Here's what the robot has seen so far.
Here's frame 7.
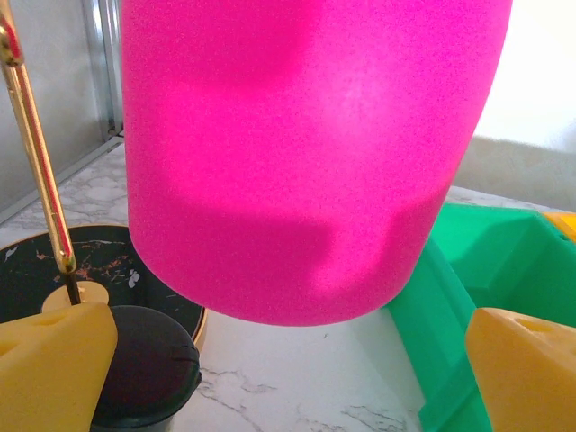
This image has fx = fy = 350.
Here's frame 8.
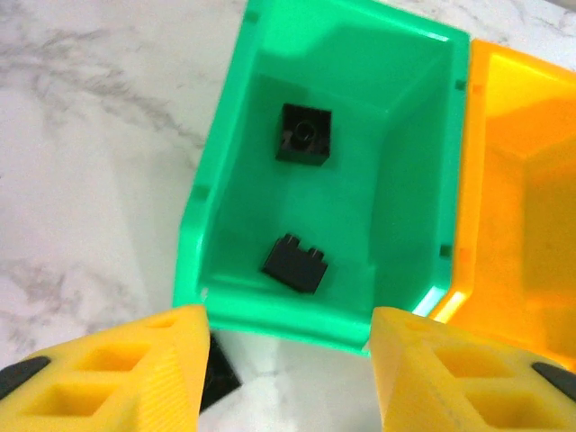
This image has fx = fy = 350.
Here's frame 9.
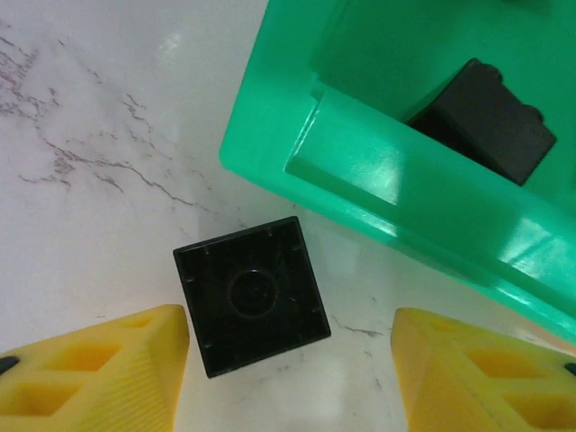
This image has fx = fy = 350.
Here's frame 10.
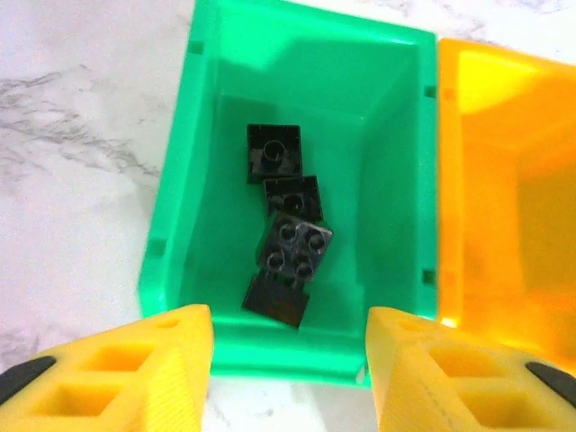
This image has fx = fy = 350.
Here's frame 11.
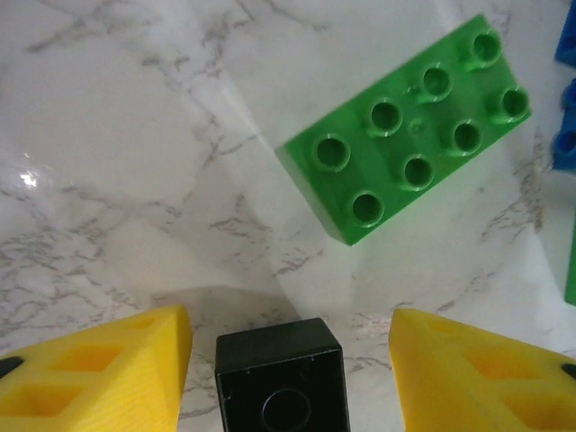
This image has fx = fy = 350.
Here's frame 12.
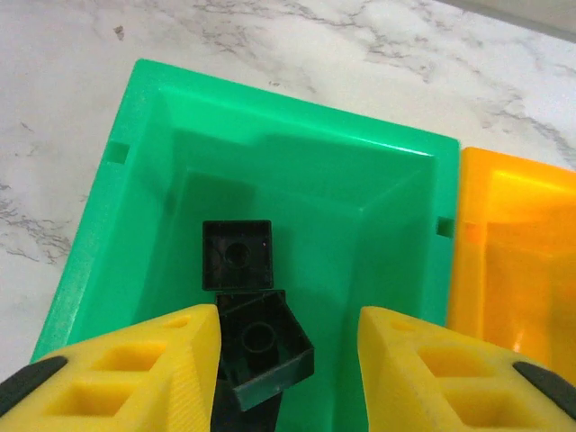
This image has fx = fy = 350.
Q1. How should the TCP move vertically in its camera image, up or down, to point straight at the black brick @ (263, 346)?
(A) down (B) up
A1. A

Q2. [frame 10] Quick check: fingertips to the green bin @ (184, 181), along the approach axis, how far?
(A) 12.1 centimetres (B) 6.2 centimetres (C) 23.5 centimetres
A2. B

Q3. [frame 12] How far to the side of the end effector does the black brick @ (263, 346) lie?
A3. left: 1.1 centimetres

